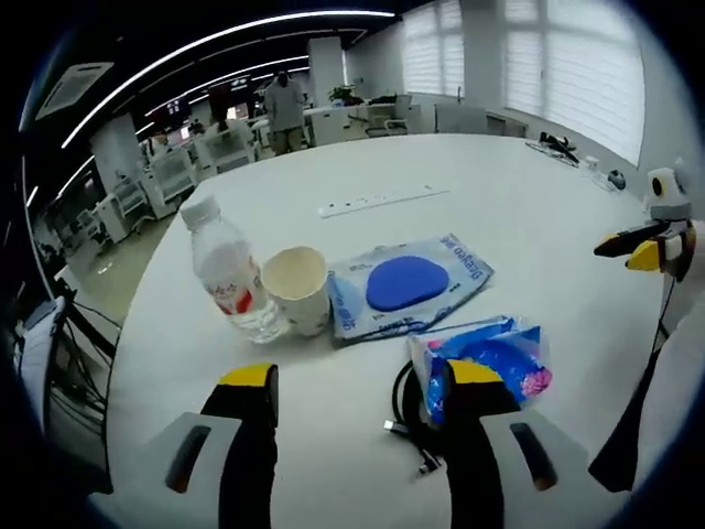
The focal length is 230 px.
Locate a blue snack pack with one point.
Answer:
(486, 360)

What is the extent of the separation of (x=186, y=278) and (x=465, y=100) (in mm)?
3549

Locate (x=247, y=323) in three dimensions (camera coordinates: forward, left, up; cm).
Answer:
(21.4, 11.5, -6.1)

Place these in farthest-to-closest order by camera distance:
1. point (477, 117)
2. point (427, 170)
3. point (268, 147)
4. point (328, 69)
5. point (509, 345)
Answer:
point (328, 69) → point (268, 147) → point (477, 117) → point (427, 170) → point (509, 345)

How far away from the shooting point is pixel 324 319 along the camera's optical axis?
9.47 inches

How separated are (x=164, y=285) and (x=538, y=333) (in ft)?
1.917

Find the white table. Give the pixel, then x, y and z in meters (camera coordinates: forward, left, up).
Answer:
(529, 209), at (0.428, -0.396, 0.125)

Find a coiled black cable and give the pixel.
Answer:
(413, 410)

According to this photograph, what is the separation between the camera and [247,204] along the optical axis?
1.763ft

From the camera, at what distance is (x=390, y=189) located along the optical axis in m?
0.518

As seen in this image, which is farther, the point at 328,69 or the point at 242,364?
the point at 328,69

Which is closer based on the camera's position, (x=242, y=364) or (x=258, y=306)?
(x=258, y=306)

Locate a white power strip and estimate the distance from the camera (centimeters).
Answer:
[380, 201], 47.5 centimeters

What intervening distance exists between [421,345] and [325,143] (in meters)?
3.215

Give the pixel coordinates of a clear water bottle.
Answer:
(228, 276)

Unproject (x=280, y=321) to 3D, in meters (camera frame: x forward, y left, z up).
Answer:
(0.257, 0.093, -0.068)

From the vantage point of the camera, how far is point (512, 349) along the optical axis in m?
0.183

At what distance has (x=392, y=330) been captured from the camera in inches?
9.69

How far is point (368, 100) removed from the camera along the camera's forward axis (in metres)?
2.985

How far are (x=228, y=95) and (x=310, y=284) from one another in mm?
3292

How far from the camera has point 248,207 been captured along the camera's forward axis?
522 mm

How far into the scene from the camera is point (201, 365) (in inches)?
8.88

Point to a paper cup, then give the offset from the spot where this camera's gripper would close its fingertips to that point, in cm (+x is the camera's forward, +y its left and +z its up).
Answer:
[295, 289], offset (12.7, 6.8, 2.2)
